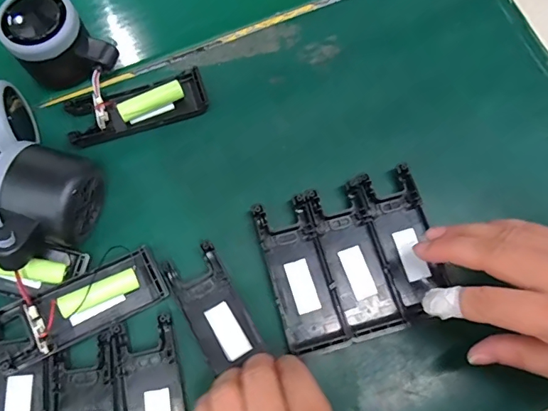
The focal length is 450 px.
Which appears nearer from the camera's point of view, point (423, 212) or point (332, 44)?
point (423, 212)

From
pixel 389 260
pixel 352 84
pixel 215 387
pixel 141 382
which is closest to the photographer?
pixel 215 387

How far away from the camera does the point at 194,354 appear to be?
286 millimetres

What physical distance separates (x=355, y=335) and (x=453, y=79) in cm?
21.6

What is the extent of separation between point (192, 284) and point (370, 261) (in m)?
0.122

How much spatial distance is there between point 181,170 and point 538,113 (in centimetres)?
27.9

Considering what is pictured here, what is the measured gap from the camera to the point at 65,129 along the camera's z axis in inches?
12.93

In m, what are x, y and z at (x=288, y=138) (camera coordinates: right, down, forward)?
(0.011, -0.051, 0.343)

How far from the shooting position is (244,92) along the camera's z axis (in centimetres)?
34.5

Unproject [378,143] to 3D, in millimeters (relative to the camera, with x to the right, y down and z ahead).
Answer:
(80, -48, 348)

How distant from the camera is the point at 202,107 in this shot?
0.335 m

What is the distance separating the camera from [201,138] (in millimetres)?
333

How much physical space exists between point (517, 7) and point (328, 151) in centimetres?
20.5

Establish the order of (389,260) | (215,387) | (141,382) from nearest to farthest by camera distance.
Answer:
(215,387) < (141,382) < (389,260)

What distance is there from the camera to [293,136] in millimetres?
344

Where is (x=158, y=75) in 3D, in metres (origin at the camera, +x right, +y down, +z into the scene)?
(-0.093, -0.103, 0.357)

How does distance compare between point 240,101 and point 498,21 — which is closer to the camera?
point 240,101

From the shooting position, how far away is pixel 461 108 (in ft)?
1.170

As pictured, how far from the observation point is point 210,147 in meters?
0.333

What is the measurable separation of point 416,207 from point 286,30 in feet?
0.592

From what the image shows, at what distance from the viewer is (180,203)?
1.046ft

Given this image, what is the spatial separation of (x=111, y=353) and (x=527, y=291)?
0.240 m
